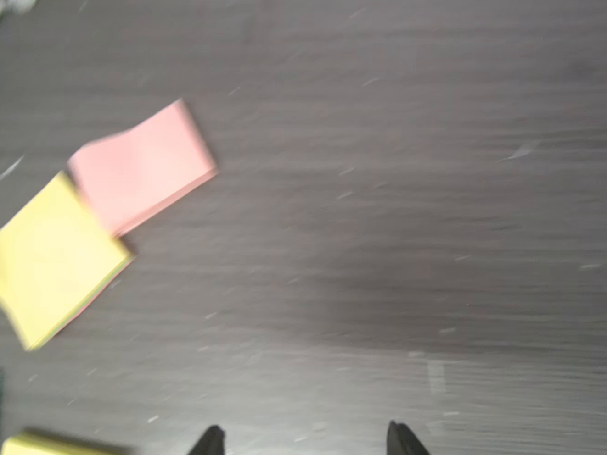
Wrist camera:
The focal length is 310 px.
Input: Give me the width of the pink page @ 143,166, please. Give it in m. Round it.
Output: ~0.05 metres
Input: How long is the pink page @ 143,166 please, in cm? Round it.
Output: ~8 centimetres
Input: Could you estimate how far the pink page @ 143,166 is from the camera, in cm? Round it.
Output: ~19 centimetres
